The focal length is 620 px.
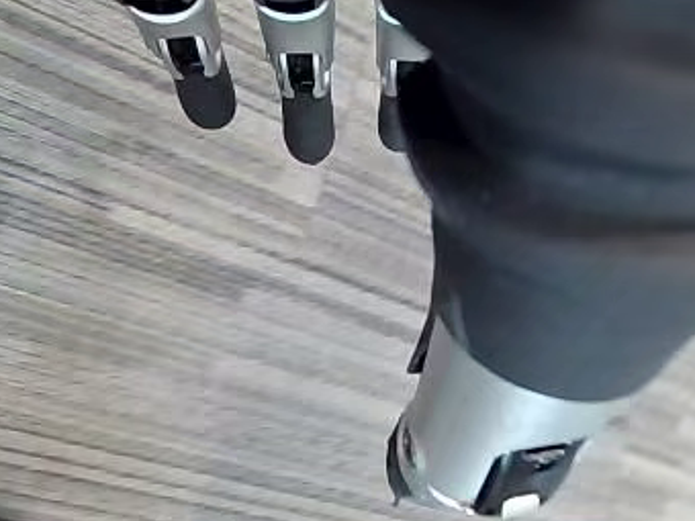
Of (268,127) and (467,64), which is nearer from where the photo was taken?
(467,64)

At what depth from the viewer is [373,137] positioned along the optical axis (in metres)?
0.632

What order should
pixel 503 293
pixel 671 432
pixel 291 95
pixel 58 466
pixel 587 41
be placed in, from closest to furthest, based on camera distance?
1. pixel 587 41
2. pixel 503 293
3. pixel 291 95
4. pixel 58 466
5. pixel 671 432

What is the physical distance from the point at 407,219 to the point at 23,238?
0.355 m

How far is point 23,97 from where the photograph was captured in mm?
524

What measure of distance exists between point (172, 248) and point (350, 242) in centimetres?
17.2

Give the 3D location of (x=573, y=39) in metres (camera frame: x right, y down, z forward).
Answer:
(0.020, -0.020, 0.052)

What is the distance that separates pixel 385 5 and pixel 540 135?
2.2cm

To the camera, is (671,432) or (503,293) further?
(671,432)

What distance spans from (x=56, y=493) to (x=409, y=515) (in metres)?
0.335

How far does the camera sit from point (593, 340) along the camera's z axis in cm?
7.8

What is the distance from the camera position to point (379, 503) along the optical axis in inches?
25.13

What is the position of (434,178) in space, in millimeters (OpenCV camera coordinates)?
(11, -11, 78)

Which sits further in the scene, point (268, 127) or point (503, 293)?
point (268, 127)

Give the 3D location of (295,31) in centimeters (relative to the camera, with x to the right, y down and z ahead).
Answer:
(-1.3, -5.8, 15.2)

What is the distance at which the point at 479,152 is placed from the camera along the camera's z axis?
2.76 inches

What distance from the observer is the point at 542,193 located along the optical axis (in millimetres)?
67

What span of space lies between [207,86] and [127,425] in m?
0.445

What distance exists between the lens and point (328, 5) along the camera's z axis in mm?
144

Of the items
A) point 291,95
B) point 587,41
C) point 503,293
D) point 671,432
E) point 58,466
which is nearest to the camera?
point 587,41

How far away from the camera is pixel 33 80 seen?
527 millimetres

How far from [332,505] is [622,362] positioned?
0.587m

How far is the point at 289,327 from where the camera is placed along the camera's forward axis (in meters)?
0.605
